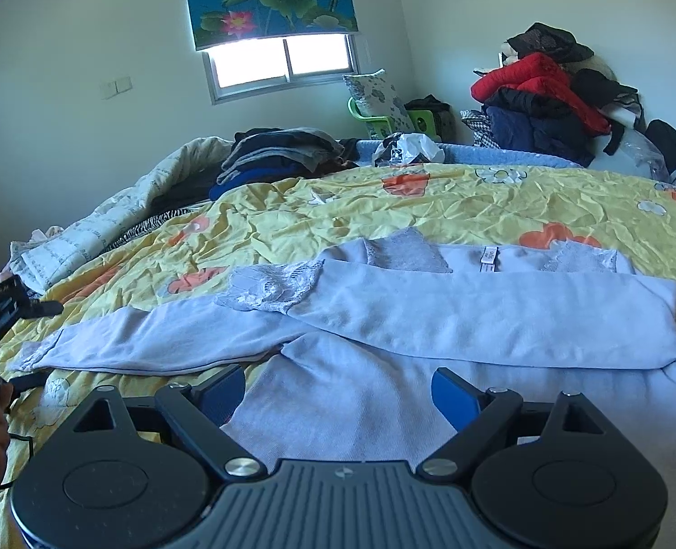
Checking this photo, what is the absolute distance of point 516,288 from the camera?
9.94 inches

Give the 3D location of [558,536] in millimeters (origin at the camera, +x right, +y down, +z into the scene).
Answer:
(34, 40, 31)

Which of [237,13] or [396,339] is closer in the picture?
[396,339]

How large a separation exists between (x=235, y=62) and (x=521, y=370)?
2.313 metres

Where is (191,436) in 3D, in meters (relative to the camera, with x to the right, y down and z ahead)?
(-0.032, 0.035, 0.063)

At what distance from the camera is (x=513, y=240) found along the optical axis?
33.3 centimetres

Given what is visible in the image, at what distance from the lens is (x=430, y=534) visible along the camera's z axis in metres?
0.037

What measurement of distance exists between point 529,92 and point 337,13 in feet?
5.426

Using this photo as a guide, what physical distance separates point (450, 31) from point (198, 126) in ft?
6.405

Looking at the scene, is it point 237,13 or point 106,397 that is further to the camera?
point 237,13

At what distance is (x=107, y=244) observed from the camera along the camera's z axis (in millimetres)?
767

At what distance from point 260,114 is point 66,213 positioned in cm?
139.3

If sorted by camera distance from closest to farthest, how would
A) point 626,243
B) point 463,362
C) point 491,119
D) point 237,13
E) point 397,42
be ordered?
point 463,362, point 626,243, point 491,119, point 237,13, point 397,42

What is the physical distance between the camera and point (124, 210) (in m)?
0.857

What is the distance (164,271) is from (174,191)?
0.574m

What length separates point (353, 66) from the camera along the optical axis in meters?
2.205

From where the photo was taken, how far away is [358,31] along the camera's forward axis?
6.934ft

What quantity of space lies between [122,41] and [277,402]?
228.1 centimetres

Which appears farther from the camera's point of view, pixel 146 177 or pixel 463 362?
pixel 146 177

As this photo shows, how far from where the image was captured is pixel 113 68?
54.73 inches

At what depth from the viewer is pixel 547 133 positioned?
113.7 centimetres

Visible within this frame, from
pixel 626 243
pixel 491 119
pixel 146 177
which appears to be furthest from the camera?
pixel 491 119

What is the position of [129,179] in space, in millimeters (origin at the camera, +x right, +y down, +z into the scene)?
(-1245, -585, 1681)
